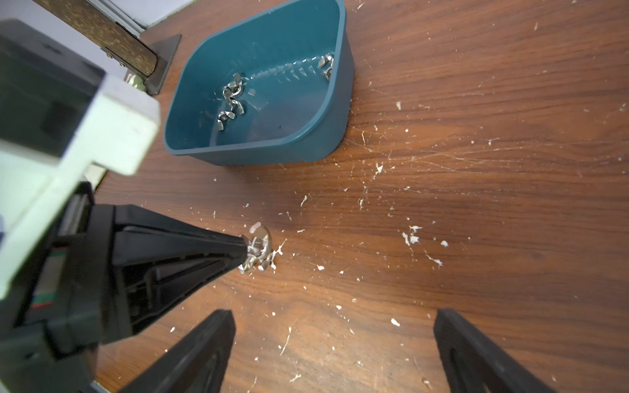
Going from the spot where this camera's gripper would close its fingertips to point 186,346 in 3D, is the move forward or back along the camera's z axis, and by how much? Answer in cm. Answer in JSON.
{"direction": "back", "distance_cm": 2.2}

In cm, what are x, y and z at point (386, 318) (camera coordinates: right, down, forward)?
(5.2, 9.4, 18.4)

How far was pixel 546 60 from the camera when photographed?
0.605 ft

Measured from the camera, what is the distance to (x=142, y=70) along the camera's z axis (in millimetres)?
502

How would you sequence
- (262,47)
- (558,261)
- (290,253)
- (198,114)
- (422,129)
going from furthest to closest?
(198,114), (262,47), (290,253), (422,129), (558,261)

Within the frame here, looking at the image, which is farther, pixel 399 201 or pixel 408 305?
pixel 399 201

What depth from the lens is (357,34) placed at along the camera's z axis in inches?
11.20

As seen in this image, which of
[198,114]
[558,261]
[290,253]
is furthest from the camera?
[198,114]

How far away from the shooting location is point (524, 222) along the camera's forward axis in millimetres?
162

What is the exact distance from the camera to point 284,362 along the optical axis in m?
0.211

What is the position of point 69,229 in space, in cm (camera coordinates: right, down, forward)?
(-12.6, 1.4, 10.9)

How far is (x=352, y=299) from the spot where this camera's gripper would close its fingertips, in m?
0.113

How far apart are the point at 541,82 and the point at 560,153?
62mm

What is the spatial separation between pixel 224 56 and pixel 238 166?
0.486ft

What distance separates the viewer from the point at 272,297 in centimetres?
23.5

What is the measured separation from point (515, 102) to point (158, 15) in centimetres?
84.9

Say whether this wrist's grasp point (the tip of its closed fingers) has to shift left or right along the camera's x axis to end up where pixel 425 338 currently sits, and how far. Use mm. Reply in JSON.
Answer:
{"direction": "right", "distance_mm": 77}

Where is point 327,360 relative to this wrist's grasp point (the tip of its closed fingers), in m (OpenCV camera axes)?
(0.002, 0.084, 0.100)

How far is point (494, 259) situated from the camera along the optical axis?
0.164 meters

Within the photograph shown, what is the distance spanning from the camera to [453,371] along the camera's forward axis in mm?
83

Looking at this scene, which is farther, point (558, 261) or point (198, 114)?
point (198, 114)

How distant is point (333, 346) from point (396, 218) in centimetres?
12.2

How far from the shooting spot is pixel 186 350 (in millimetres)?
71

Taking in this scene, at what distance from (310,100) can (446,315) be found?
0.862 ft

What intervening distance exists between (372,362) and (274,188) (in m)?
0.194

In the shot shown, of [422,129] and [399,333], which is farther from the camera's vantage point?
[422,129]

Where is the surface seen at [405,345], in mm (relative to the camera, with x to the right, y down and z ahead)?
(63, 108, 173)
